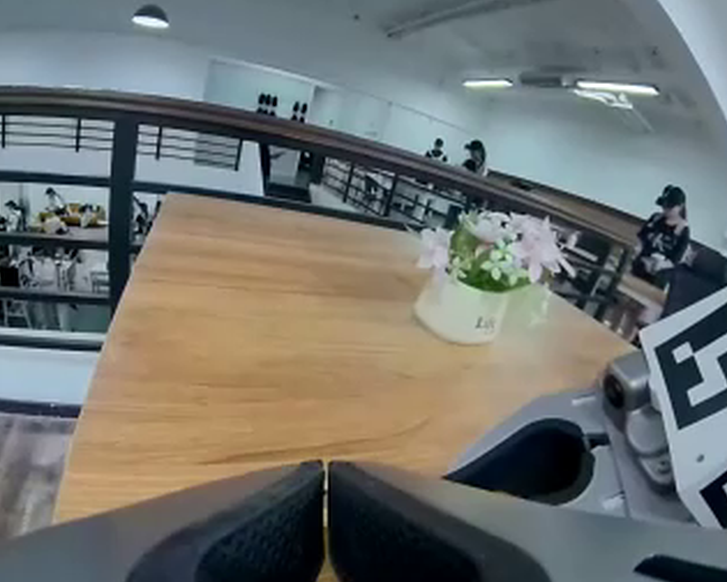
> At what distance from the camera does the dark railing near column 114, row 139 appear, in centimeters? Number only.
72.0
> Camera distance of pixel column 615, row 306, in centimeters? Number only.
217.2
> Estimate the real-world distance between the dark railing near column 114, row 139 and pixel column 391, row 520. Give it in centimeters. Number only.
101.5
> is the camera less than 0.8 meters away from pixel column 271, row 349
Yes.
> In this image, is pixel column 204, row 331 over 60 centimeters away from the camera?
No.
